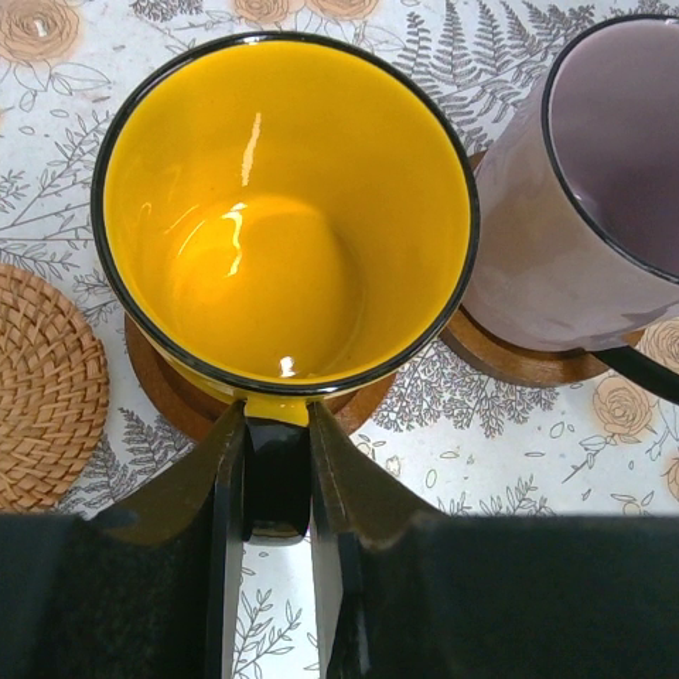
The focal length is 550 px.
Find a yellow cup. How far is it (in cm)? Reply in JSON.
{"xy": [285, 211], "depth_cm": 17.7}
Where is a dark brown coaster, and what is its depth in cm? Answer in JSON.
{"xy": [184, 403], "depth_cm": 20.2}
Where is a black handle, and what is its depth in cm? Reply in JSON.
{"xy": [659, 381], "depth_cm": 19.2}
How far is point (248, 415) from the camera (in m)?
0.133
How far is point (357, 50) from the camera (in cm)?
12.9
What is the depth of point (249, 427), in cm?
12.7
